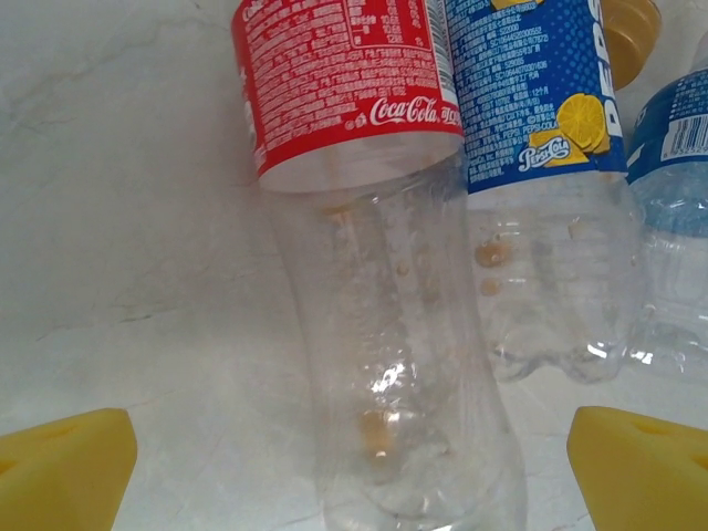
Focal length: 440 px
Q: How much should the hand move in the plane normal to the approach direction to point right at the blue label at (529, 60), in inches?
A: 2.1 inches to the right and 2.8 inches up
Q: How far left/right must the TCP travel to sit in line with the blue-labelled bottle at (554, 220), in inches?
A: 2.9 inches to the right
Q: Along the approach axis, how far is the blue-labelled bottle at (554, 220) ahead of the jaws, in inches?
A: 3.0 inches
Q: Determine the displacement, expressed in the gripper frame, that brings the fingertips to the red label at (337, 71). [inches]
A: 0.1 inches to the left, 2.7 inches up and 1.9 inches forward
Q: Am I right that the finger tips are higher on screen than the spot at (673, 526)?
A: yes
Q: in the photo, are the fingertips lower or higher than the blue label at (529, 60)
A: lower
